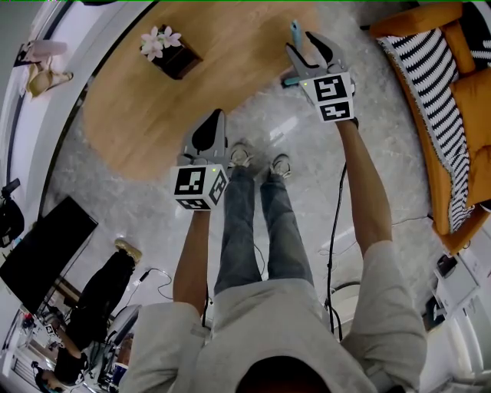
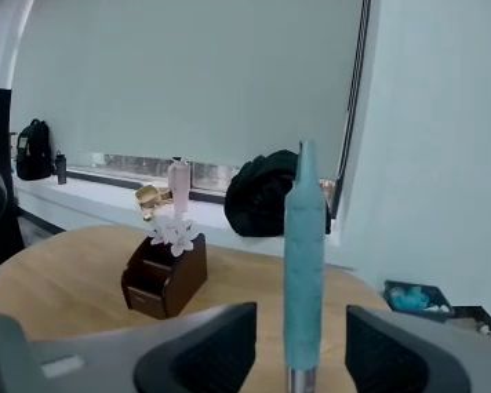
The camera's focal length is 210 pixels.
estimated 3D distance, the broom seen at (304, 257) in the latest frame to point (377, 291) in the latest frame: 953 mm
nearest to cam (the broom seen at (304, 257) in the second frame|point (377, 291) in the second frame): the broom seen at (304, 257) in the second frame
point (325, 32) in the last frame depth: 807 mm
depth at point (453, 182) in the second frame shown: 560 mm
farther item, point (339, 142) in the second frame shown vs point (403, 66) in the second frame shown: point (339, 142) in the second frame shown
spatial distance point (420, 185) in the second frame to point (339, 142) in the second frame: 426 mm
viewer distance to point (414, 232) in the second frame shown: 655 mm
